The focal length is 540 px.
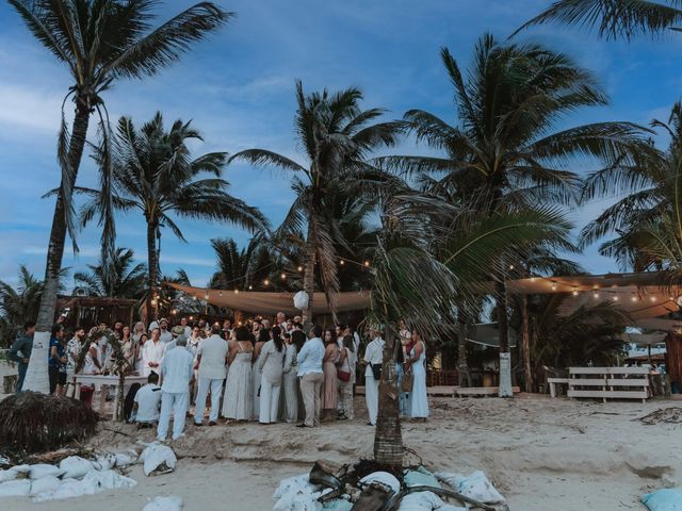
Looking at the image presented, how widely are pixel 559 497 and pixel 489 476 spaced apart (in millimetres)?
758

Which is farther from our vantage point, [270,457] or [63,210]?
[63,210]

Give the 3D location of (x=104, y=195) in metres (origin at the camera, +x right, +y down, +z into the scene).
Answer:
(-4.05, -1.03, 9.23)

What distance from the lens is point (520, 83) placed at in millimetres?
12914

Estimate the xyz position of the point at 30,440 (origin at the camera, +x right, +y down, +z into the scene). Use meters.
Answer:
(-4.20, 2.50, 7.28)

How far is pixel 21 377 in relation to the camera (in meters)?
9.55

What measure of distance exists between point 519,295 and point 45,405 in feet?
37.8

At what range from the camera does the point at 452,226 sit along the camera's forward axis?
6.24 metres

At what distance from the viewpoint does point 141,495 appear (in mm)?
6008

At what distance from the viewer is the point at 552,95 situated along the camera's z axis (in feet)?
42.0

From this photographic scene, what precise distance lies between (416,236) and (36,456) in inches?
222

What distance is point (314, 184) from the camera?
44.0 ft

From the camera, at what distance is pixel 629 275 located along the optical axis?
11.5 metres

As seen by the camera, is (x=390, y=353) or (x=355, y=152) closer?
(x=390, y=353)

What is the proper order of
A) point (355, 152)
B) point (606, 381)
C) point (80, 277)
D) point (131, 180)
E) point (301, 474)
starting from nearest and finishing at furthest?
point (301, 474) → point (606, 381) → point (355, 152) → point (131, 180) → point (80, 277)

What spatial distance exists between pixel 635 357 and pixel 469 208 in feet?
85.4

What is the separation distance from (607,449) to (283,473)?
3852mm

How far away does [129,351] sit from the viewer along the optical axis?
11.3 m

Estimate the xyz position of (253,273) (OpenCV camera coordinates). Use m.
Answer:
(-3.76, 0.75, 23.00)

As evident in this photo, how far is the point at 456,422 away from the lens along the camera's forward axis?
8.73 metres

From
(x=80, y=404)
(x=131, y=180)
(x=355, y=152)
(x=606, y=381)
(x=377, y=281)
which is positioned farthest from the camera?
(x=131, y=180)

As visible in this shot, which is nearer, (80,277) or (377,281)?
(377,281)

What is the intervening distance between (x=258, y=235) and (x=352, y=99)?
687cm
